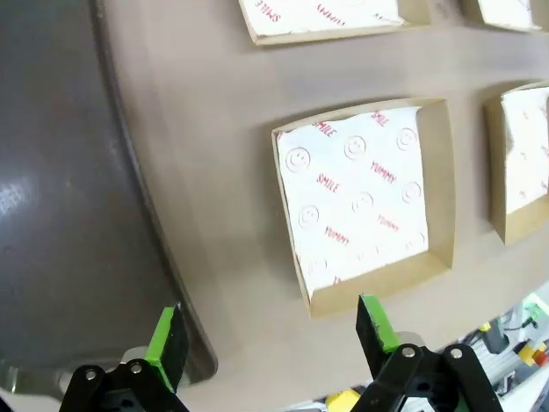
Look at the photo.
1. How far away from the viewer does pixel [77, 166] sit?
A: 19 cm
B: 8 cm
C: 31 cm
D: 12 cm
A
2. Give me the difference in range between pixel [62, 295] and pixel [80, 87], the first being farther.
A: 2 cm
B: 4 cm
B
3. I need to know which is nearer the camera, pixel [72, 75] or pixel [326, 328].
A: pixel [72, 75]
B: pixel [326, 328]
A
4. Out of pixel [213, 242] and pixel [524, 177], which one is the farther away?
A: pixel [524, 177]
B: pixel [213, 242]
A
5. Can you estimate how far pixel [213, 242] is from pixel [80, 87]?
A: 15 cm
B: 10 cm
C: 23 cm
A
